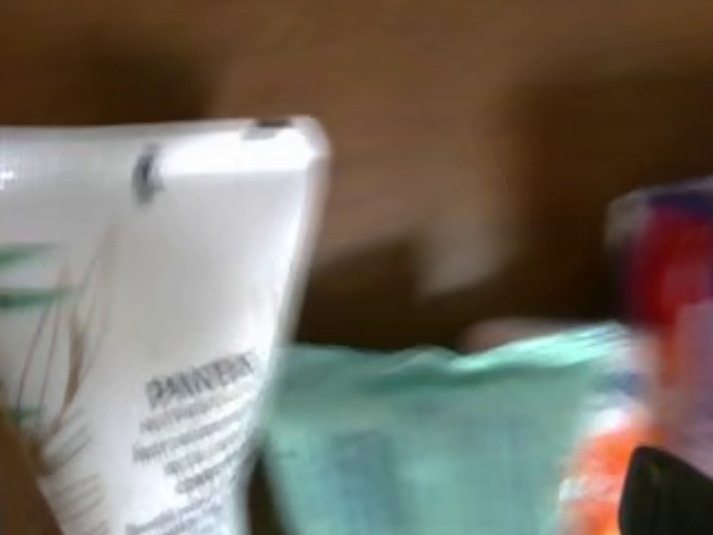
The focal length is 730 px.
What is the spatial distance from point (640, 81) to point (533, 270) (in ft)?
0.199

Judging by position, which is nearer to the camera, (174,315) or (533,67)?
(174,315)

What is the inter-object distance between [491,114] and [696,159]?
0.252 feet

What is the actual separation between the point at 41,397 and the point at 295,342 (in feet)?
0.246

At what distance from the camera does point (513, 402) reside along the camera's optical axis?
0.153 m

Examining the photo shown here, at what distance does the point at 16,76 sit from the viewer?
127 millimetres

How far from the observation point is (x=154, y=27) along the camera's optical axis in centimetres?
13.7

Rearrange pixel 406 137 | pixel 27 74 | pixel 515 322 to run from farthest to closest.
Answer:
pixel 515 322, pixel 406 137, pixel 27 74

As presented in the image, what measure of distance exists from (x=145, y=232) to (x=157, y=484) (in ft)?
0.123

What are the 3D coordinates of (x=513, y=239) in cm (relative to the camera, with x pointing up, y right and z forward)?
(0.7, 4.0, 19.0)

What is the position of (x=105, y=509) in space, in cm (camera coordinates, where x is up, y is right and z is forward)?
(-3.5, -3.6, 10.3)

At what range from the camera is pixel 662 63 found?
0.203 m

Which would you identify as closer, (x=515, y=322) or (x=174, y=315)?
(x=174, y=315)

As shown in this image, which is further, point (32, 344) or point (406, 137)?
point (406, 137)

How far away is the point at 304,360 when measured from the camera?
148 millimetres

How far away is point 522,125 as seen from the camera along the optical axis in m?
0.184

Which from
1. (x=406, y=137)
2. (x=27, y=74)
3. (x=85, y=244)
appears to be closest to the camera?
(x=85, y=244)

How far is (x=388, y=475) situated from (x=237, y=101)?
3.21 inches

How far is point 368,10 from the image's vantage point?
6.22 inches

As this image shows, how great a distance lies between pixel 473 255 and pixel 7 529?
0.121 meters

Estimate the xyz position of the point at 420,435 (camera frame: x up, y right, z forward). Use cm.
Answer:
(-3.3, 1.2, 14.6)

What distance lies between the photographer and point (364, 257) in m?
0.169

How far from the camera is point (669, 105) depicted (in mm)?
207
